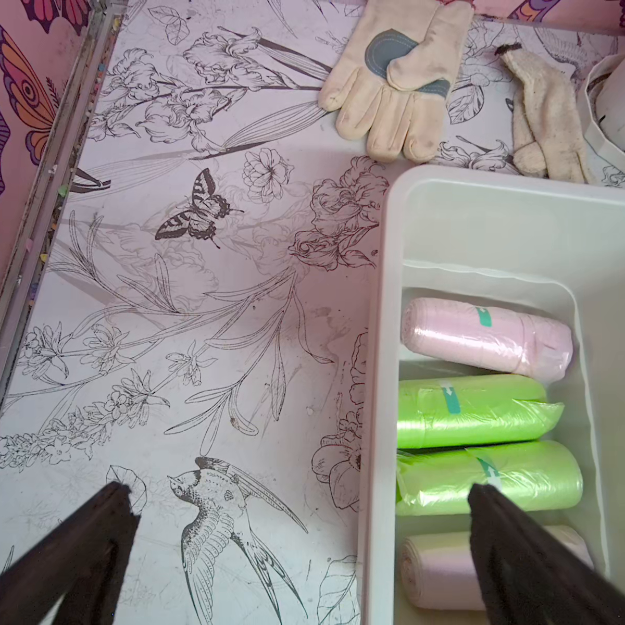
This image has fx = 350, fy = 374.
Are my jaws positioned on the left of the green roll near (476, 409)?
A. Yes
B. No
A. Yes
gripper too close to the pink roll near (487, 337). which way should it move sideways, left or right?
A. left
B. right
A. left
